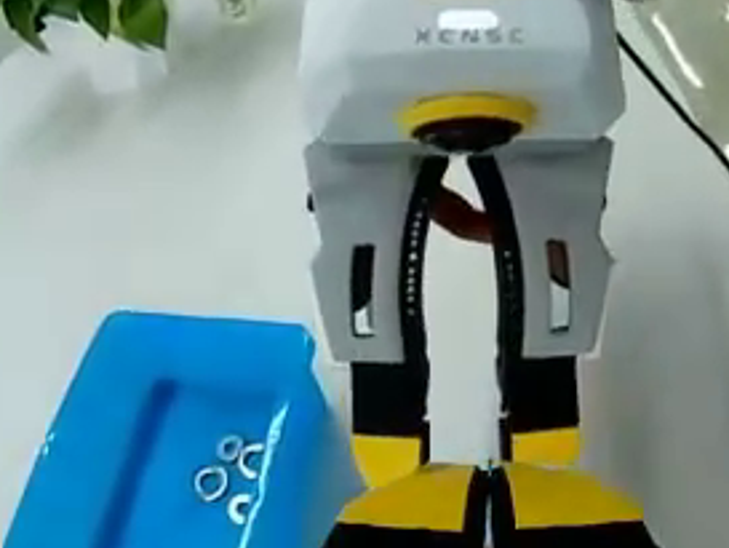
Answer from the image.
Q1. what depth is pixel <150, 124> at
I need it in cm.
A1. The depth is 56.0 cm.

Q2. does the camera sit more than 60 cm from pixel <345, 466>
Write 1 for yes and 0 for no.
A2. 0

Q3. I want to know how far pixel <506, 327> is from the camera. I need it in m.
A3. Approximately 0.157 m.

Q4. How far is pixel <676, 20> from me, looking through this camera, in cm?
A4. It's 236.7 cm away.

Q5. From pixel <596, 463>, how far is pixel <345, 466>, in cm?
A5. My estimate is 11.6 cm.

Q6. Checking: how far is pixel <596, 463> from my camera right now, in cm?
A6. Roughly 22.9 cm from the viewpoint.

